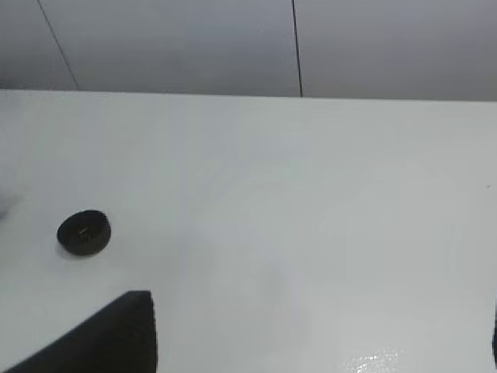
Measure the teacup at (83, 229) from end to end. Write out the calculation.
Physical size: about 5.2 cm
Opposite edges: (83, 211), (83, 256)
Apparent size = 256 - 211 = 45 px
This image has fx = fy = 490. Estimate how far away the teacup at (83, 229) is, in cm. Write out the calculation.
Depth = focal length * physical size / apparent size = 490 * 5.2 / 45 = 56.6 cm
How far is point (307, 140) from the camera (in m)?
0.664
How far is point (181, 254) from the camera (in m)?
0.532
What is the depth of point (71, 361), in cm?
8.5
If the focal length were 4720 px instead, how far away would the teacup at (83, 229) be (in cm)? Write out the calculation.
Depth = focal length * physical size / apparent size = 4720 * 5.2 / 45 = 545.4 cm
